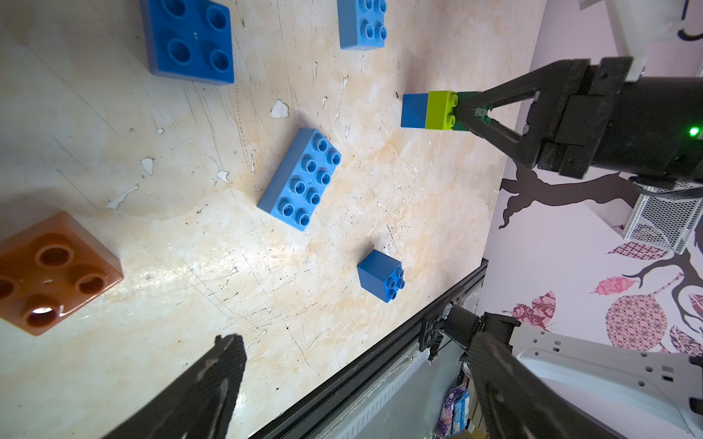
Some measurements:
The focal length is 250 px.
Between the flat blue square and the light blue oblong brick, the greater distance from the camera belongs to the light blue oblong brick.
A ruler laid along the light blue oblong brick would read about 62 mm.
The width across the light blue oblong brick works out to 36 mm.
